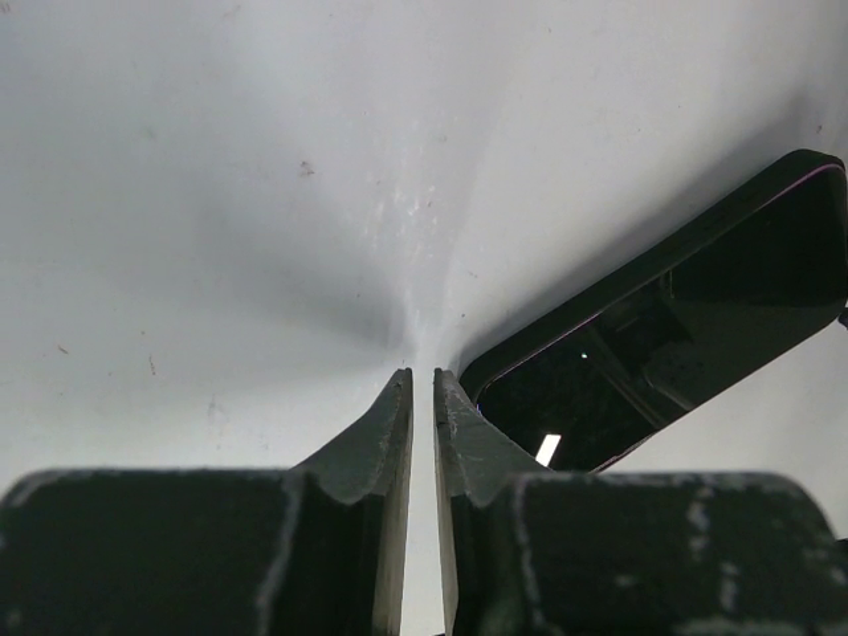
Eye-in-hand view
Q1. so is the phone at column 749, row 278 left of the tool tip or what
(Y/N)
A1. N

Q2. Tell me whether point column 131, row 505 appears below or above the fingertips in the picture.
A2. below

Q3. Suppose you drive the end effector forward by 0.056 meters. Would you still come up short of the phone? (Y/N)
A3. N

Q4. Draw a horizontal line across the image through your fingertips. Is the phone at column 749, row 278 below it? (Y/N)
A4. N

